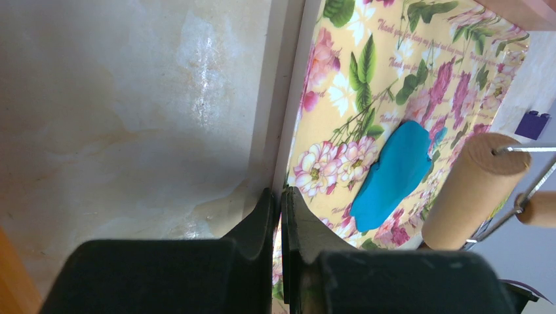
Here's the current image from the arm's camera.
For this image, determine the depth of the spot at pixel column 235, row 64. Use a full sentence. Answer: In this image, the depth of the spot at pixel column 235, row 64 is roughly 10.9 cm.
the depth at the spot at pixel column 358, row 92? Use a full sentence. Answer: The spot at pixel column 358, row 92 has a depth from the camera of 15.9 cm.
The spot at pixel column 378, row 47 or the spot at pixel column 212, row 205, which one's closer? Use a full sentence. Answer: In the comparison between the spot at pixel column 212, row 205 and the spot at pixel column 378, row 47, the closer to the camera is the spot at pixel column 212, row 205.
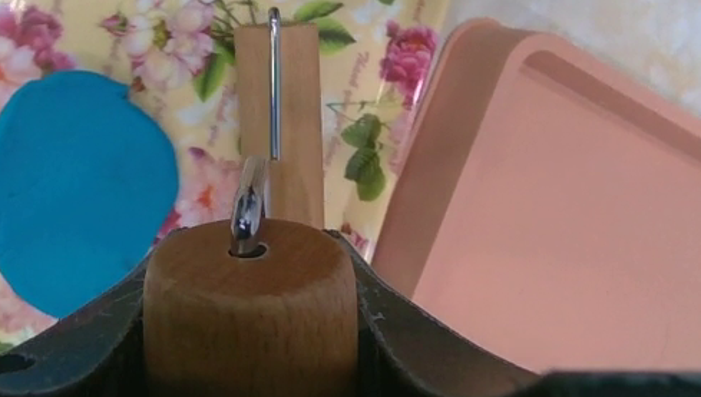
For this image, determine the depth of the spot at pixel column 382, row 323. Use a full sentence. Answer: In this image, the depth of the spot at pixel column 382, row 323 is roughly 9.5 cm.
the depth at the spot at pixel column 502, row 188? Use a full sentence. Answer: The spot at pixel column 502, row 188 has a depth from the camera of 30.4 cm.
The spot at pixel column 394, row 338 or the spot at pixel column 379, row 141, which one's closer? Use a full sentence. Answer: In the comparison between the spot at pixel column 379, row 141 and the spot at pixel column 394, row 338, the closer to the camera is the spot at pixel column 394, row 338.
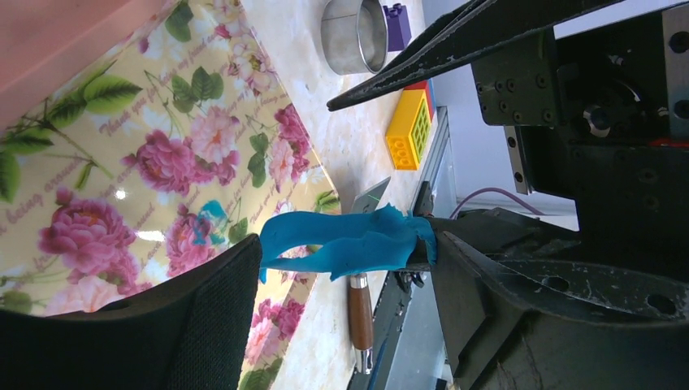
For this image, determine the depth of the spot at pixel column 423, row 173. Use a full sentence. Answer: In this image, the depth of the spot at pixel column 423, row 173 is roughly 64.0 cm.
the depth at the spot at pixel column 427, row 255? Use a full sentence. Answer: The spot at pixel column 427, row 255 has a depth from the camera of 15.4 cm.
The spot at pixel column 436, row 283 or the spot at pixel column 239, row 195, which one's closer? Use a full sentence. Answer: In the comparison between the spot at pixel column 239, row 195 and the spot at pixel column 436, row 283, the closer to the camera is the spot at pixel column 436, row 283.
